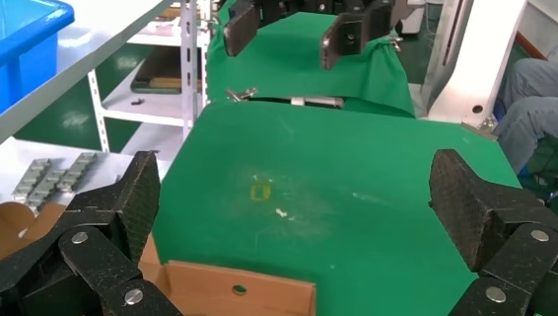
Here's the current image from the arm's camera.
the point at (316, 312) vs the table at (378, 208) farther ... The table at (378, 208).
